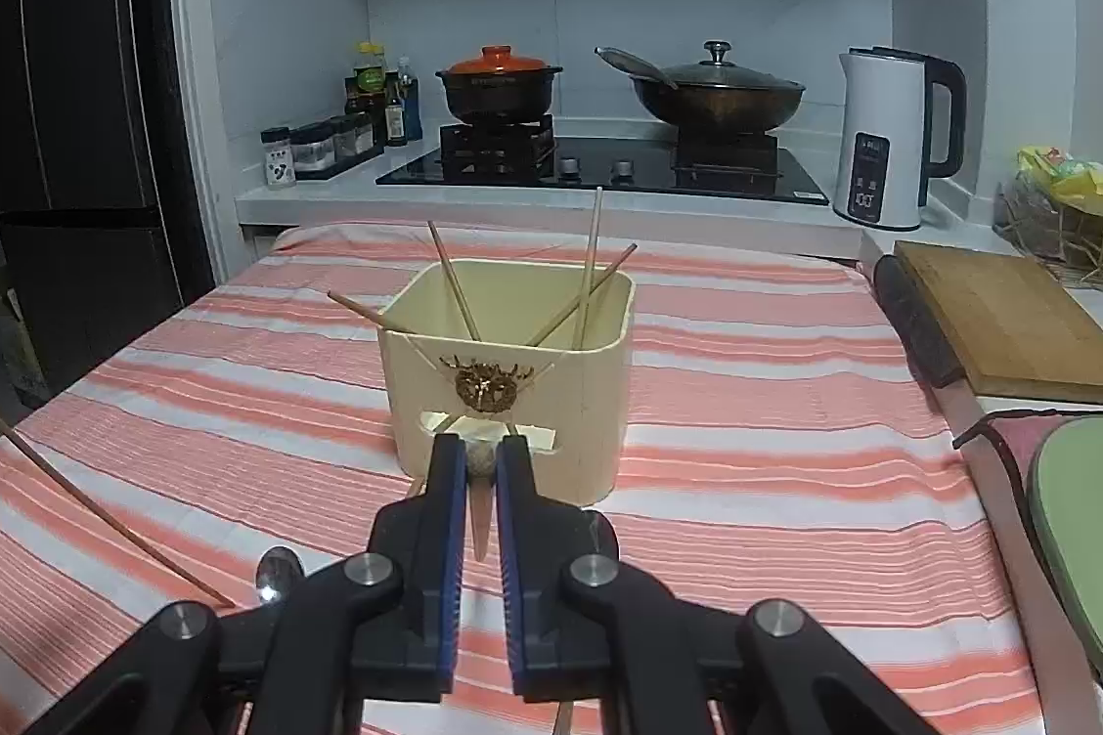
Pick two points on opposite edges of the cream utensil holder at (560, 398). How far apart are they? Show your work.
Actual size ≈ 15.8 cm
Opposite edges: (385, 372), (628, 388)
Apparent size = √((628 − 385)² + (388 − 372)²) = 244 px
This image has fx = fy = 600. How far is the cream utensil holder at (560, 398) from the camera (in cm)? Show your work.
Depth = focal length × actual size / apparent size = 600 × 15.8 / 244 = 38.9 cm
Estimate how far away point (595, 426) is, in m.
0.364
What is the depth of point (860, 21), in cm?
103.3
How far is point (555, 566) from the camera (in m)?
0.081
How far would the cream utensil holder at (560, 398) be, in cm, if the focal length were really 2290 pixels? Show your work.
Depth = focal length × actual size / apparent size = 2290 × 15.8 / 244 = 148.3 cm
